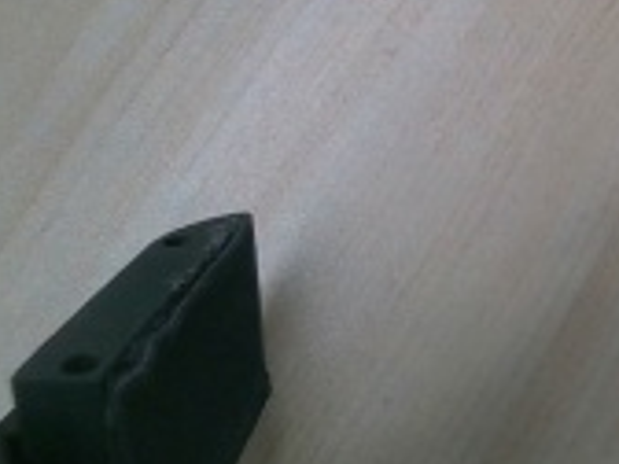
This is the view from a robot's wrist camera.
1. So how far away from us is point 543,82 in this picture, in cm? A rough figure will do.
12 cm.
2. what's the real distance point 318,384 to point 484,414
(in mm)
24 mm.
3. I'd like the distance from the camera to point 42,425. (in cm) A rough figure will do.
7 cm.
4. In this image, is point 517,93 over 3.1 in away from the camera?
Yes.
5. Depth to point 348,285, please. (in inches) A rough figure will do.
5 in.
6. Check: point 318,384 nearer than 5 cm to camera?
No.
